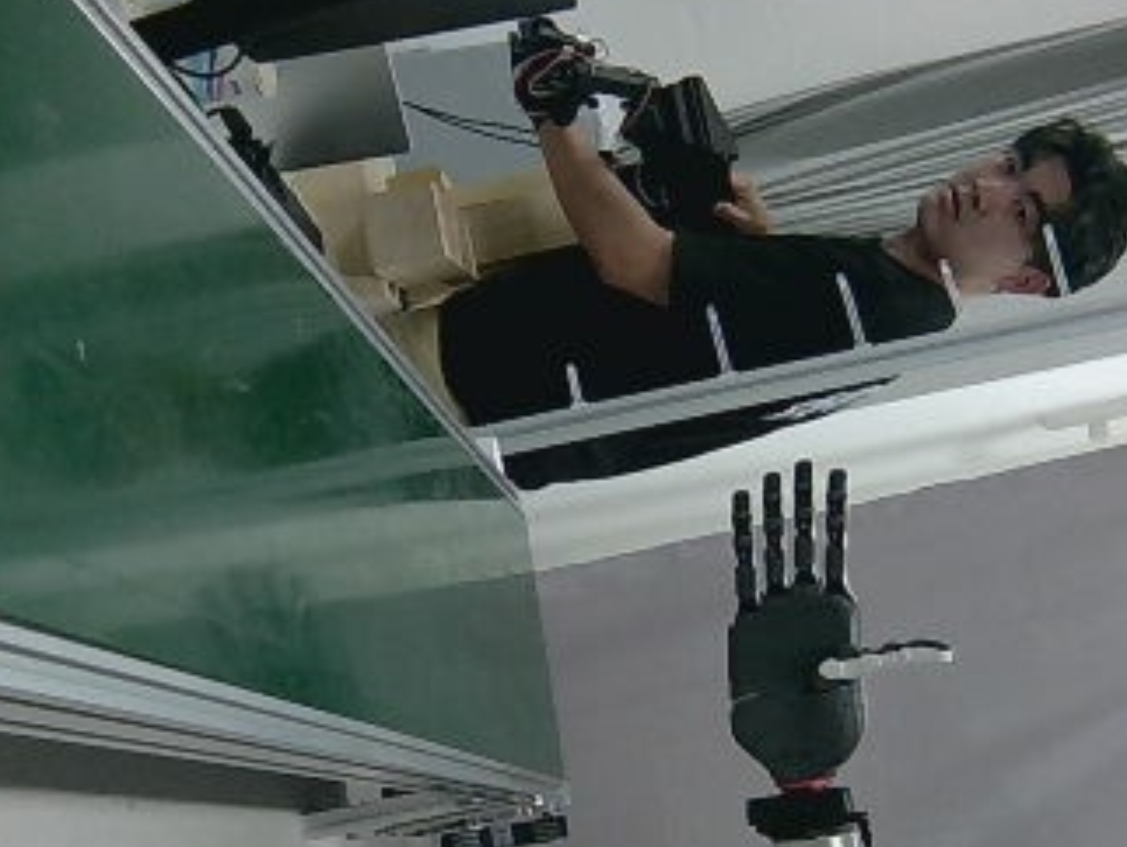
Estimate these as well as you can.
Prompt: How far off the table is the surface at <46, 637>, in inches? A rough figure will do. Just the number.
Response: 0

